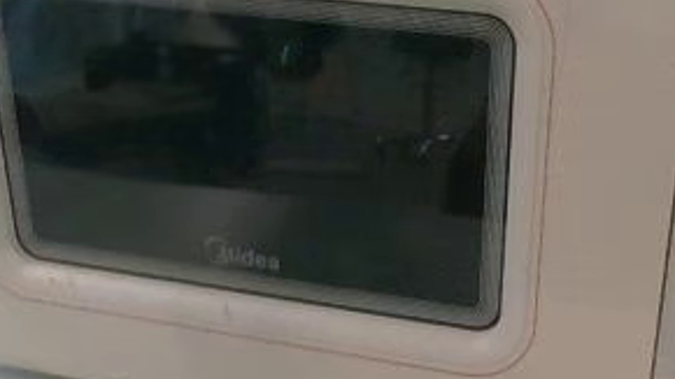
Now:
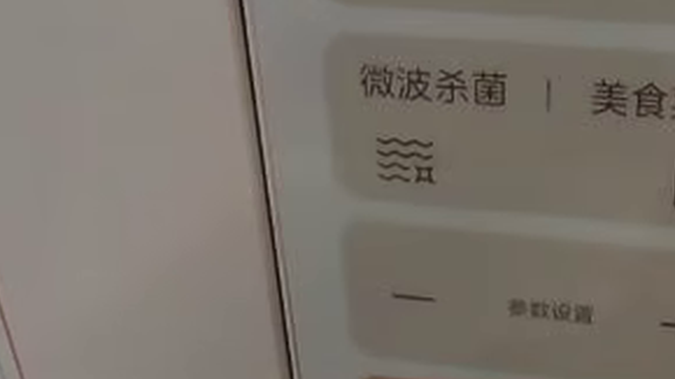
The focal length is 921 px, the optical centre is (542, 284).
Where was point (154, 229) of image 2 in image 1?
[619, 238]
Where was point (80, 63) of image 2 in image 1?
[609, 173]
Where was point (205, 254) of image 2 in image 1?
[638, 250]
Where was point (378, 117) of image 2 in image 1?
out of view
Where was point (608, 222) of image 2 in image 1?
out of view
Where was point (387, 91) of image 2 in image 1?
out of view
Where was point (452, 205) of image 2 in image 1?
out of view
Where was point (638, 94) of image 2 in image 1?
out of view
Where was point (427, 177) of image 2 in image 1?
out of view
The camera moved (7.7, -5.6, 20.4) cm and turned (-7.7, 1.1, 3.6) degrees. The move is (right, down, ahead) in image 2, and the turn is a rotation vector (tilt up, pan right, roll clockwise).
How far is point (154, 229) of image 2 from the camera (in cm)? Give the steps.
Same point in image 1: (619, 238)
Lens distortion: small
With the camera's turn undone = (619, 238) rotated by (7.7, -1.1, -3.6) degrees = (595, 108)
Parallax in x = 595 - 154 = 441 px
Pixels from centre = 595 - 542 = 53 px
Depth = (focal length · move right - pixels from centre · move ahead) / parallax = (921 · 7.7 - 53 · 20.4) / 441 = (7091.7 - 1081.2) / 441 = 6010.5 / 441 = 13.6 cm
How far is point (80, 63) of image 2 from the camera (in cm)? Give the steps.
Same point in image 1: (609, 173)
Lens distortion: small
With the camera's turn undone = (609, 173) rotated by (7.7, -1.1, -3.6) degrees = (582, 41)
Parallax in x = 582 - 80 = 502 px
Pixels from centre = 582 - 542 = 40 px
Depth = (focal length · move right - pixels from centre · move ahead) / parallax = (921 · 7.7 - 40 · 20.4) / 502 = (7091.7 - 816) / 502 = 6275.7 / 502 = 12.5 cm
